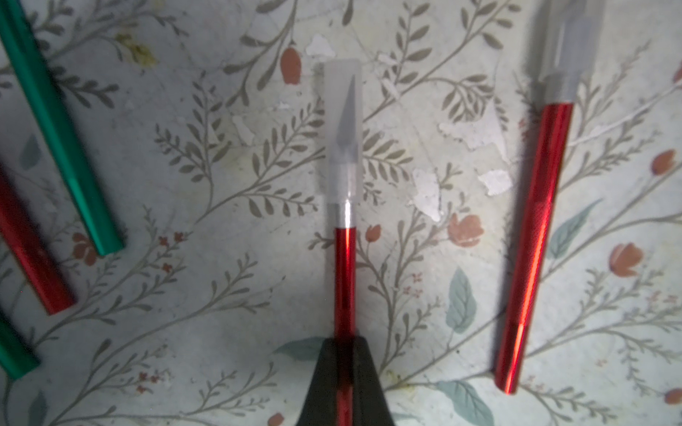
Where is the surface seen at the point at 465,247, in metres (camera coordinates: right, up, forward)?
(0.045, -0.012, 0.089)

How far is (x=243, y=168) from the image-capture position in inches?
3.48

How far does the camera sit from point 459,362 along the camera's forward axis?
0.096m

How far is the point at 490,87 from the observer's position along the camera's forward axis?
0.080 meters

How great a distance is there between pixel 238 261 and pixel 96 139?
0.215 ft

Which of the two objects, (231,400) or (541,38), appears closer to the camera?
(541,38)

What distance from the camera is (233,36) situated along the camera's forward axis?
81 millimetres

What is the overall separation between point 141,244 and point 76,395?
0.250 ft

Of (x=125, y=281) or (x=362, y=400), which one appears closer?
(x=362, y=400)

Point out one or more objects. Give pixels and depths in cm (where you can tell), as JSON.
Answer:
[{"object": "red carving knife", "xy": [345, 272], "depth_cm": 8.7}, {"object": "whitish protective cap", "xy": [342, 132]}]

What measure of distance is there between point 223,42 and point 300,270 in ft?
0.258

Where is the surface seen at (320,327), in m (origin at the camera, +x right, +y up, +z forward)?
(-0.008, -0.042, 0.097)

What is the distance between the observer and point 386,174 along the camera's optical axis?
0.086 metres

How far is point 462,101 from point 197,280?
114 millimetres

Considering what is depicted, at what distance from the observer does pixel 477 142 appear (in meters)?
0.083

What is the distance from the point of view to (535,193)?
0.257 feet

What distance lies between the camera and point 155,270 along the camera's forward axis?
0.318ft
